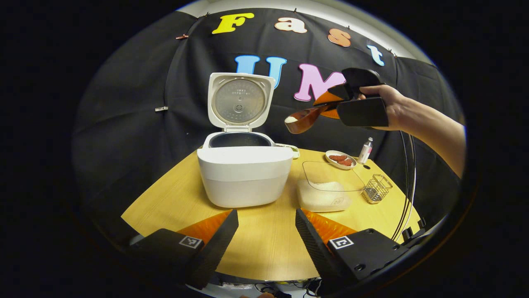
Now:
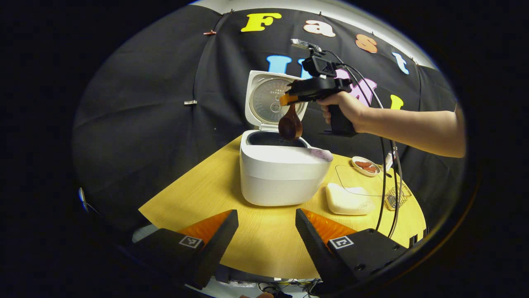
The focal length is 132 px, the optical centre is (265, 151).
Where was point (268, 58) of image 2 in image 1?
[236, 58]
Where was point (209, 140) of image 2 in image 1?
[182, 145]
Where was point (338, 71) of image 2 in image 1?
[306, 66]
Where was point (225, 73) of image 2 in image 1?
[194, 77]
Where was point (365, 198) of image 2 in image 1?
[339, 193]
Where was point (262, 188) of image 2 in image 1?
[223, 191]
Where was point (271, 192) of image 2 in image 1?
[233, 194]
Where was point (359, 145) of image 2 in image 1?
[333, 138]
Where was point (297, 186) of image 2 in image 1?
[259, 186]
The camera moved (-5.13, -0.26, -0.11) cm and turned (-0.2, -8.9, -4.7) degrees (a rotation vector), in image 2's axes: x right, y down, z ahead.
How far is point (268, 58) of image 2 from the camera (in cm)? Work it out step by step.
Same point in image 1: (236, 58)
Lens distortion: too large to triangulate
Depth ~ 66.2 cm
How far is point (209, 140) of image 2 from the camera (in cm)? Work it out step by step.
Same point in image 1: (182, 145)
Lens distortion: too large to triangulate
Depth ~ 93.2 cm
